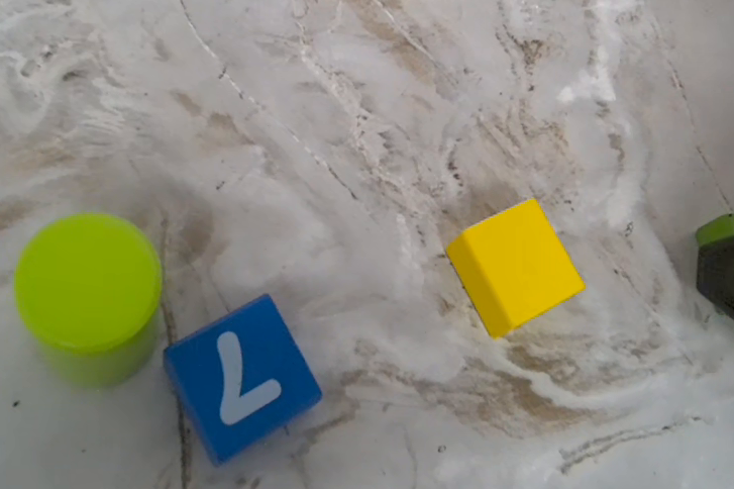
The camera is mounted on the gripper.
To give the blue cube at (241, 377) more sideways clearance from the yellow cube at (514, 266), which way should the blue cube at (241, 377) be slid in the image, left or right? Answer: Left
In a mirrored copy of the camera image, which side of the lime cylinder at (87, 294) would the yellow cube at (514, 266) appear on: right or left? Answer: Left
In a mirror-image copy of the picture, is the blue cube at (241, 377) farther right than the lime cylinder at (87, 294)? Answer: No
If this photo were rotated 180 degrees, which would then sit nearer the bottom edge, the blue cube at (241, 377) or the yellow cube at (514, 266)? Answer: The yellow cube
In a Cartesian frame with y pointing up over the image, would subtracting the y of the yellow cube at (514, 266) from the y of the blue cube at (241, 377) give a negative or positive number? Answer: Negative
